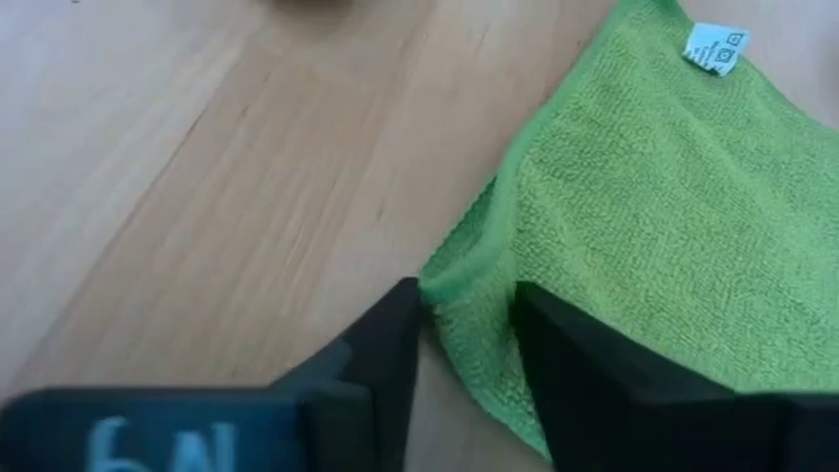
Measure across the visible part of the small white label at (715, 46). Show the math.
True size ≈ 2.0 cm
Endpoints: (690, 37), (738, 55)
Size in the image = √((738 - 690)² + (55 - 37)²) = 51 px
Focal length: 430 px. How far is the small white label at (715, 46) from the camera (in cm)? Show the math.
Depth = focal length · true size / size in the image = 430 · 2.0 / 51 = 16.9 cm
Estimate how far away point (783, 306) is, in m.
0.143
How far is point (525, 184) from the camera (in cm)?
12.7
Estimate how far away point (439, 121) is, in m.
0.127
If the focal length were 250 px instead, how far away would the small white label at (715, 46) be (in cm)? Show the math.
Depth = focal length · true size / size in the image = 250 · 2.0 / 51 = 9.8 cm
